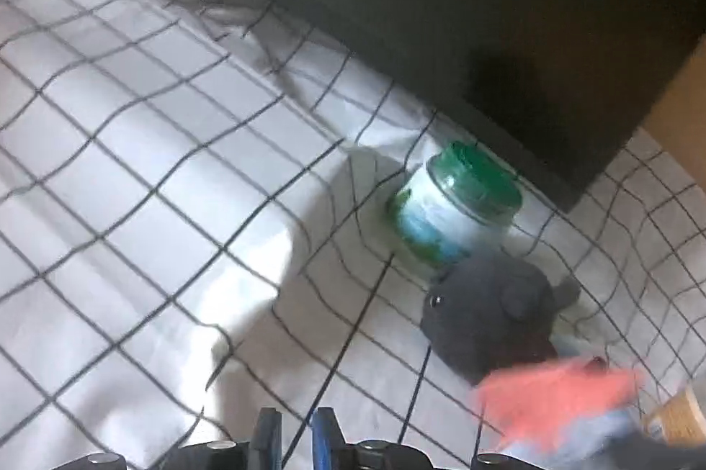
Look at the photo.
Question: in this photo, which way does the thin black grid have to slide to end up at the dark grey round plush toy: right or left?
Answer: right

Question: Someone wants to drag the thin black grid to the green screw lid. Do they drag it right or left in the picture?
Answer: right

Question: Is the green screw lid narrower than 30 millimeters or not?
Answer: No

